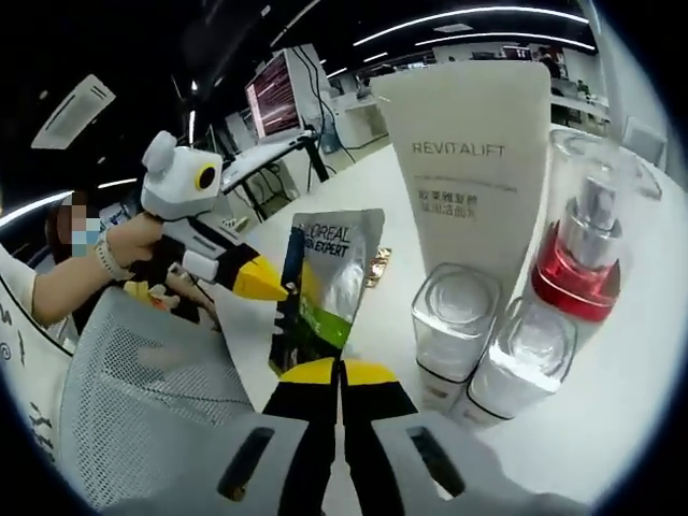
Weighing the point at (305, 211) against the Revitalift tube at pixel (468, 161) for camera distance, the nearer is the Revitalift tube at pixel (468, 161).
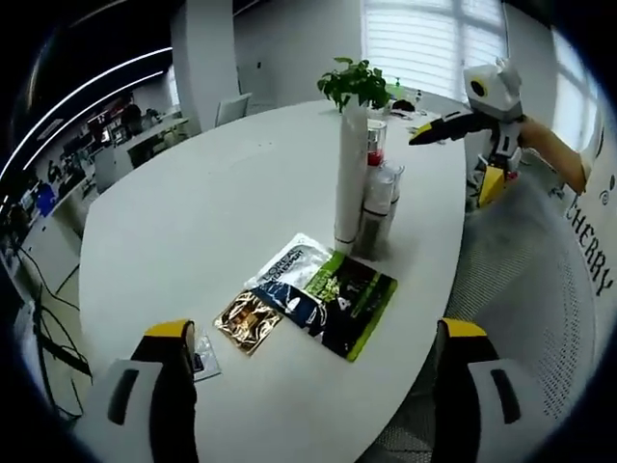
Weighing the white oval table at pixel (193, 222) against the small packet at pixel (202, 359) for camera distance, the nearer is the small packet.
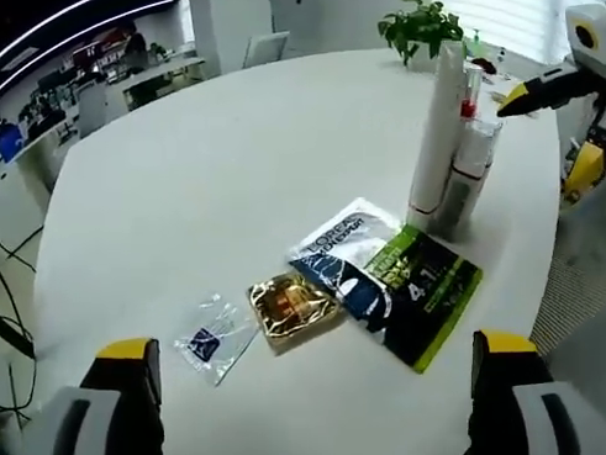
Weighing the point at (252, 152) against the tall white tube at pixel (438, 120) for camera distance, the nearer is the tall white tube at pixel (438, 120).
